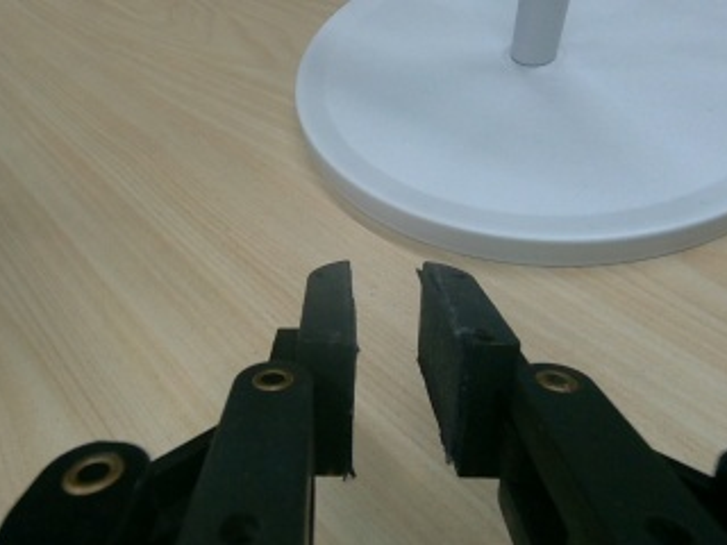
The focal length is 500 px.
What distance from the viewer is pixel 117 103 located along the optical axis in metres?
0.256

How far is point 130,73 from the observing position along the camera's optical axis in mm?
272

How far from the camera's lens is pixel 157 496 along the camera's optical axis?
6.1 cm

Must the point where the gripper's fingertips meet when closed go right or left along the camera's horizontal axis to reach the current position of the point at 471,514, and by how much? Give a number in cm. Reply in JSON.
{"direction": "right", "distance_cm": 2.3}

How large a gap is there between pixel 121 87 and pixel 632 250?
26.0 centimetres

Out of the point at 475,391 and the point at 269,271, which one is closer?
the point at 475,391

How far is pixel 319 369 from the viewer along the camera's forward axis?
73mm

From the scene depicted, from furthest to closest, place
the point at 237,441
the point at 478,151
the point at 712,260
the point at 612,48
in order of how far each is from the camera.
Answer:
1. the point at 612,48
2. the point at 478,151
3. the point at 712,260
4. the point at 237,441

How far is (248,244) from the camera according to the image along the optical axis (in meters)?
0.186

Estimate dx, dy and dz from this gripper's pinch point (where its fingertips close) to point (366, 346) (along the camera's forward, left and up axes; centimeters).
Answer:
(4.2, 0.3, -1.7)

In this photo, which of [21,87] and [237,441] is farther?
[21,87]

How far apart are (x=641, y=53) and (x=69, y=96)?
0.933 ft

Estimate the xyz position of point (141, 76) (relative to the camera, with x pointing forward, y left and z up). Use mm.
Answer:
(268, 123, 109)

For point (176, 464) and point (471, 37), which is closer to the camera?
point (176, 464)

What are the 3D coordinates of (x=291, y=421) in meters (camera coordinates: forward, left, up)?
(0.061, 0.009, -0.018)

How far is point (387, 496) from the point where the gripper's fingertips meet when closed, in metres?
0.055

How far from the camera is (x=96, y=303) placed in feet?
0.584

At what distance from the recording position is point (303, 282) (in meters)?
0.172

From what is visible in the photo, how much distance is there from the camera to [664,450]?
0.128m

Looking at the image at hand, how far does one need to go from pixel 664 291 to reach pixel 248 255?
0.138 metres

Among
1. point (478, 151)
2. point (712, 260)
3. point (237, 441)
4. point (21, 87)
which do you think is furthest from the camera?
point (21, 87)

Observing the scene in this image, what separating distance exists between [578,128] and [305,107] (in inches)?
4.30

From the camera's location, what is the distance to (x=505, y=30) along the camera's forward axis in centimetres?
22.8

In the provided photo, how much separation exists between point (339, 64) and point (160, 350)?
0.151m

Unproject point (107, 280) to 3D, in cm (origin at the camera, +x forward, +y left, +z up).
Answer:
(18.4, 9.8, -0.3)

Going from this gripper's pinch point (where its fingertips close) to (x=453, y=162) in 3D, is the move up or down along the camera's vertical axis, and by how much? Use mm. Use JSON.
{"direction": "up", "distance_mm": 47}
